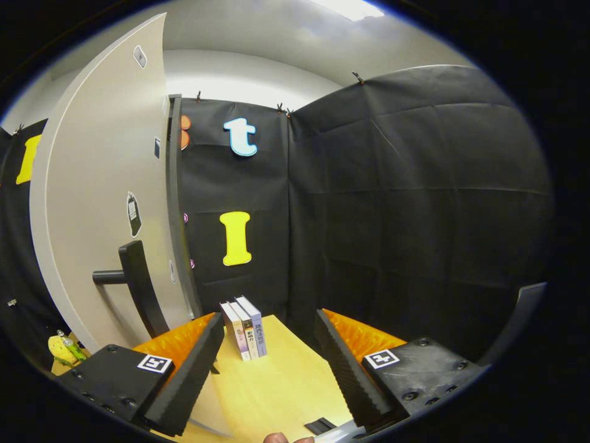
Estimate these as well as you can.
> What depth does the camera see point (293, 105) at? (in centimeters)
121.1 cm.
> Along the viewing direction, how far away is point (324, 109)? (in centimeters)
91.5 cm.
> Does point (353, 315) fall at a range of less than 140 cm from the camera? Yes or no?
Yes.
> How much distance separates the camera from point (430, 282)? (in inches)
23.4 in.
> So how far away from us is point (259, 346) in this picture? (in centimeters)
53.8 cm.
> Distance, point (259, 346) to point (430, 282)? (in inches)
26.0 in.
